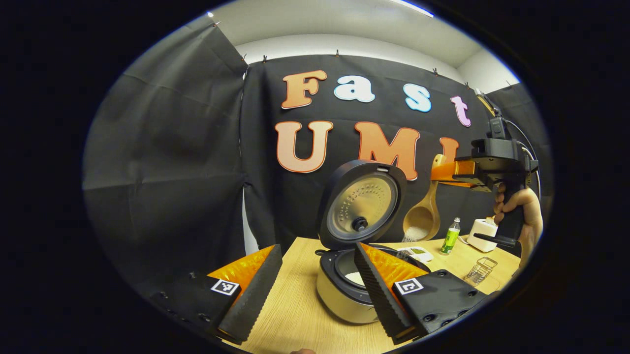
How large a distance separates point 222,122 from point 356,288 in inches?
36.52

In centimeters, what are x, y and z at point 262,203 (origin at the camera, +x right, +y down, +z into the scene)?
(-32.5, 16.7, 92.2)

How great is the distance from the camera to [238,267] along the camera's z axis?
9.4 cm

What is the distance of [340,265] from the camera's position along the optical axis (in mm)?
328

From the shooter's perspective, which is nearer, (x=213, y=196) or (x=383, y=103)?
(x=213, y=196)

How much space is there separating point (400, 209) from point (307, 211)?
50.5cm

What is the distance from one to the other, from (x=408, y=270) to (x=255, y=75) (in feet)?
4.15

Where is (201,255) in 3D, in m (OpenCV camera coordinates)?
(-0.530, 0.400, 0.508)

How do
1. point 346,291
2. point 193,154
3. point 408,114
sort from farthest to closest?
point 408,114, point 193,154, point 346,291

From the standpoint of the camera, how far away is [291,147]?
821 mm

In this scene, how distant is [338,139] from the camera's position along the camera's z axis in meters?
0.76

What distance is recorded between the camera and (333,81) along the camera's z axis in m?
0.76

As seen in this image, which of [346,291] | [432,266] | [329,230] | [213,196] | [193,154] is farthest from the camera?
[213,196]

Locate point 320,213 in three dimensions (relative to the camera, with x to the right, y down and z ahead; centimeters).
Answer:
(1.1, 8.0, 32.8)

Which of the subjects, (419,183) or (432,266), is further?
(419,183)

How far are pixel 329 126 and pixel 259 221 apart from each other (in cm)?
75.2

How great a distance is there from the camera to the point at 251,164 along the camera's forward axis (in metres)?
0.87

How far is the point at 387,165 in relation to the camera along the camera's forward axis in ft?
1.01

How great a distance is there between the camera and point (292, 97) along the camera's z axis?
2.616 ft

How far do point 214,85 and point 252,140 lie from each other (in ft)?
1.50

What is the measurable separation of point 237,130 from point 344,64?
83.9 centimetres

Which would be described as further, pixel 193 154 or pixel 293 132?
pixel 293 132

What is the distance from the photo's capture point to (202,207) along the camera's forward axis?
55.3cm
